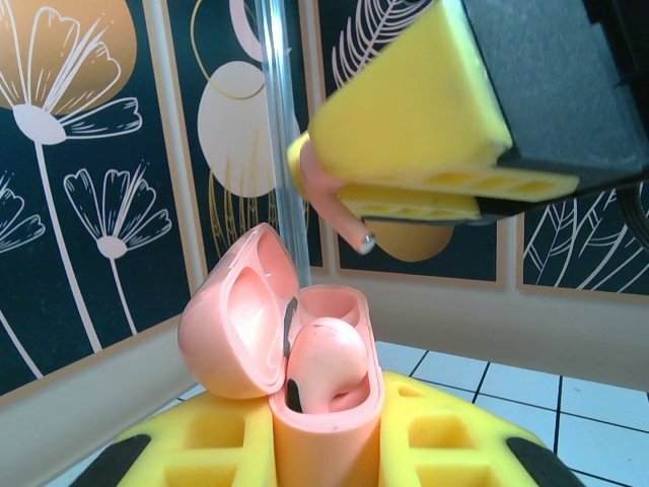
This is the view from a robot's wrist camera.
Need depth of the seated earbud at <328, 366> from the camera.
70 millimetres
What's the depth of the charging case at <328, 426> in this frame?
65 millimetres
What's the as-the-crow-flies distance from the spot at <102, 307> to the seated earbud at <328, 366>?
565 millimetres
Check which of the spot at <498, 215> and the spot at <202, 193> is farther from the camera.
the spot at <202, 193>
